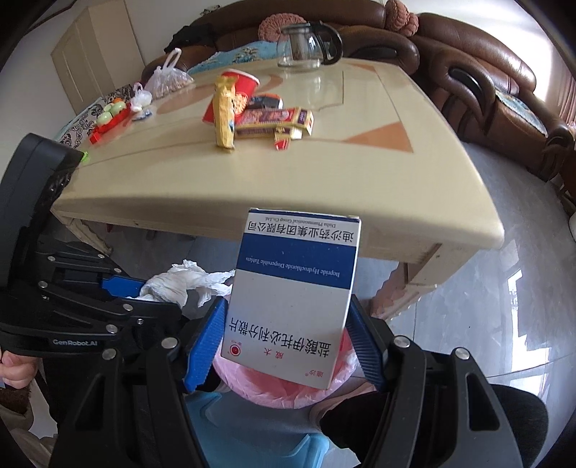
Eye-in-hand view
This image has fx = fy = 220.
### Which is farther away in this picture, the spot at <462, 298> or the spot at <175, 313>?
the spot at <462, 298>

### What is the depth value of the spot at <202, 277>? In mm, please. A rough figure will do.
about 174 mm

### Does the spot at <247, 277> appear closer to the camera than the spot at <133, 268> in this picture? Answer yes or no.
yes

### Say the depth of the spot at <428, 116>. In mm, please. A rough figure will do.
about 307 mm

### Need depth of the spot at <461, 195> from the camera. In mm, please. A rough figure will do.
about 200 mm

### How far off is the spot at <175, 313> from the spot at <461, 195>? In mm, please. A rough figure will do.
about 322 mm

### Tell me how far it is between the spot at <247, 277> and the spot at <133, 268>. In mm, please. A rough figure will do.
about 903 mm

